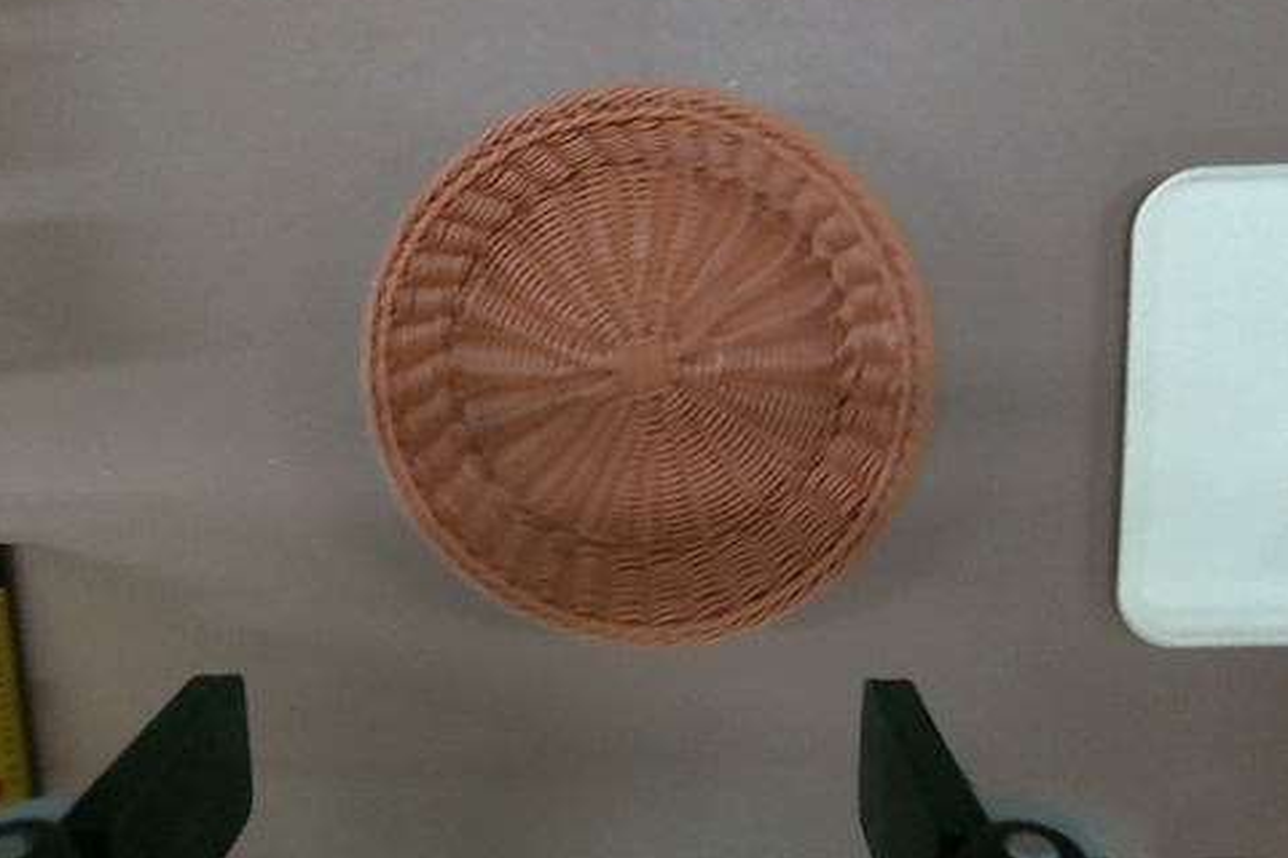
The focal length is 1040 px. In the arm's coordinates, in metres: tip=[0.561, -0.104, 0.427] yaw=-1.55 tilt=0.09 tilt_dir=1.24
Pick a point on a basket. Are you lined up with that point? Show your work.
Basket: at (648, 333)
Spot straight below the gripper: (675, 351)
Offset right in the picture ≈ -0.015 m
Offset up in the picture ≈ 0.010 m
Picture right, in the arm's axes = (cos(yaw), sin(yaw)) = (cos(-1.55), sin(-1.55)) = (0.021, -1.000)
Picture up, in the arm's axes = (-sin(yaw), cos(yaw)) = (1.000, 0.021)
Move = offset right × picture right + offset up × picture up = -0.015 × (0.021, -1.000) + 0.010 × (1.000, 0.021) = (0.010, 0.015) m
Goal = tip + move = (0.561, -0.104) + (0.010, 0.015) = (0.571, -0.089) m
Length of the move = √(0.010² + 0.015²) = 0.018 m
Lined up (within 0.02 m)? 0.018 < 0.02, so yes
